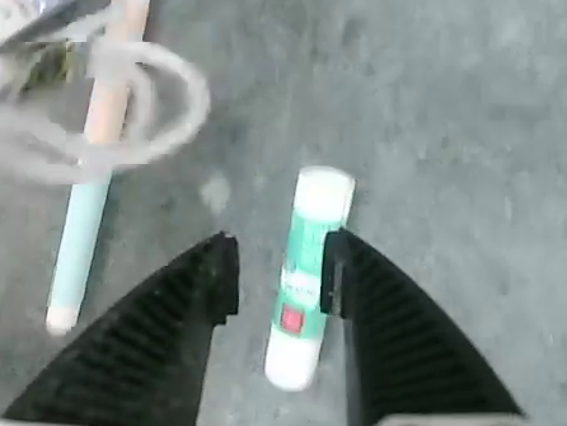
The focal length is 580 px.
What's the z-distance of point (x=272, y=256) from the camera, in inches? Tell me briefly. The z-distance from the camera to point (x=272, y=256) is 8.7 in.
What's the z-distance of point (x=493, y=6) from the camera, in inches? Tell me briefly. The z-distance from the camera to point (x=493, y=6) is 7.3 in.
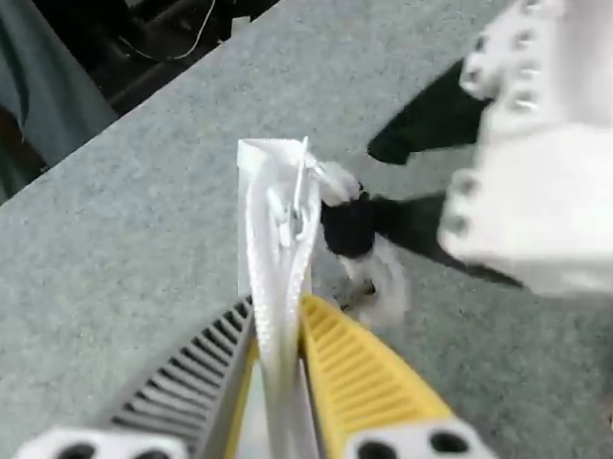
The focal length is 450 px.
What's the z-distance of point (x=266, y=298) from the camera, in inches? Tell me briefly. The z-distance from the camera to point (x=266, y=298) is 4.4 in.
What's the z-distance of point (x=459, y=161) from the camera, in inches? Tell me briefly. The z-distance from the camera to point (x=459, y=161) is 16.3 in.
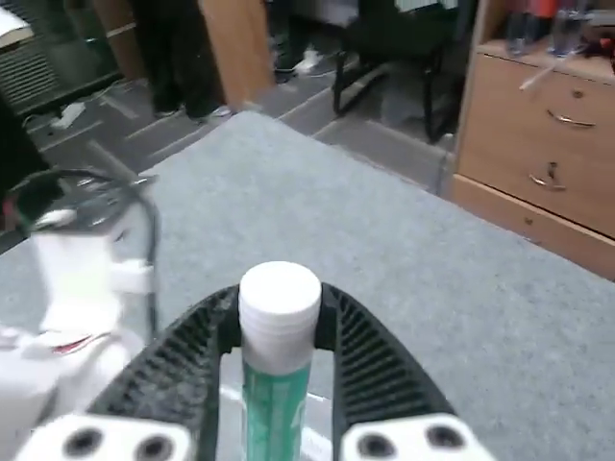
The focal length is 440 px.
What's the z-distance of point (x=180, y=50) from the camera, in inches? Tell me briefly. The z-distance from the camera to point (x=180, y=50) is 66.2 in.
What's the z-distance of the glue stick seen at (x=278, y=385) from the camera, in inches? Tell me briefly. The z-distance from the camera to the glue stick seen at (x=278, y=385) is 5.0 in.
